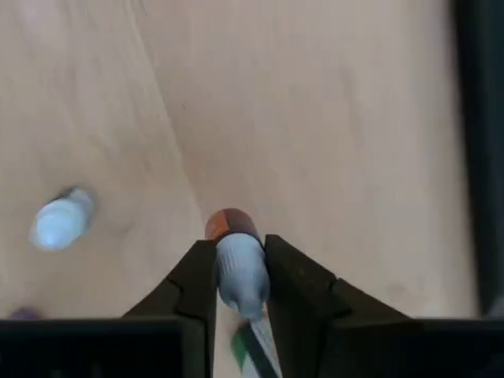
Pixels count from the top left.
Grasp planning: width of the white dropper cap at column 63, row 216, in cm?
Maybe 1.9cm.
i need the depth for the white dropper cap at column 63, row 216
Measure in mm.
Estimated at 145mm.
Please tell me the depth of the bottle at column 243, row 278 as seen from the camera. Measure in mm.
The depth is 91mm.
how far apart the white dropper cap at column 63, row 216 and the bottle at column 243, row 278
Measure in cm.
Straight line: 9.0cm.
